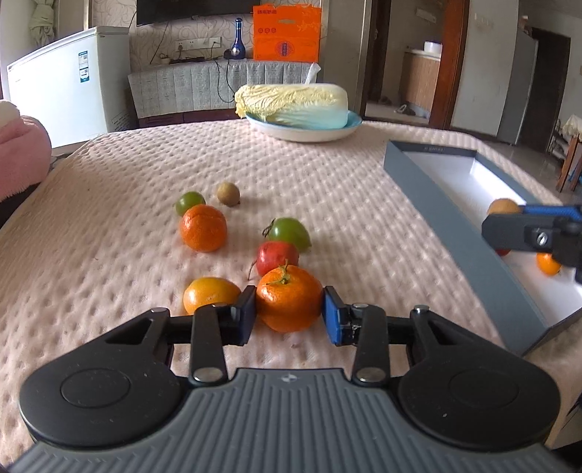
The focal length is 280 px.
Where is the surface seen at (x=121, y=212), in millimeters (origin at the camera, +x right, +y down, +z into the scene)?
(-179, -24, 251)

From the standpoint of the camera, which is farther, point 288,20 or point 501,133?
point 501,133

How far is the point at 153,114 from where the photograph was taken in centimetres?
152.5

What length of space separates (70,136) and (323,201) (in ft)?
6.07

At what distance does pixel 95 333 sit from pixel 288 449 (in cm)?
17.0

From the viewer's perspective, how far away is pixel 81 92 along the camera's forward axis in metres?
1.11

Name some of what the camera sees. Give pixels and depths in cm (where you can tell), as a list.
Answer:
- small green fruit [189,202]
- stemmed tangerine [289,299]: 13.4 cm
- red fruit [277,257]: 18.1 cm
- orange fruit [548,263]

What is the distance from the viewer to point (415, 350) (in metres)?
0.08

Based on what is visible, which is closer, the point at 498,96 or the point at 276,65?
the point at 276,65

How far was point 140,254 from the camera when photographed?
0.678ft

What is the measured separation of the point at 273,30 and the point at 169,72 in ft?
2.27

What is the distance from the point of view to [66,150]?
416 mm

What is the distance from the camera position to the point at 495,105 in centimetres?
214.1

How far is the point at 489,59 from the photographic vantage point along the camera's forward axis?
1.79 m

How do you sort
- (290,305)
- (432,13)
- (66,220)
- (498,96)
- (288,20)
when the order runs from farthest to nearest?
(432,13), (498,96), (288,20), (66,220), (290,305)

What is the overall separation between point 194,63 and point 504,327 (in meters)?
1.90

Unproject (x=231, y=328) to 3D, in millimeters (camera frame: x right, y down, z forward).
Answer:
(-24, 37, 103)

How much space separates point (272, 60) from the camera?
1453mm
